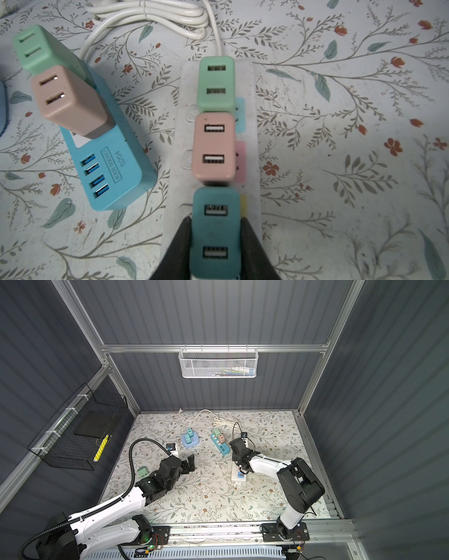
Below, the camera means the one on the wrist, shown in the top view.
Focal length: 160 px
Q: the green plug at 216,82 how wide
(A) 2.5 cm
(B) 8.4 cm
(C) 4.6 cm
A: A
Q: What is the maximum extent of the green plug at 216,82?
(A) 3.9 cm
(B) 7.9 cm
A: A
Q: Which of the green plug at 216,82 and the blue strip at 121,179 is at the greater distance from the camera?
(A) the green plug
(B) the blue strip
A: B
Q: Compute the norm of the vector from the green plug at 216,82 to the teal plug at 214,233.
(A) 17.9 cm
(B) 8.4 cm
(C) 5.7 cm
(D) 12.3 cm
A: B
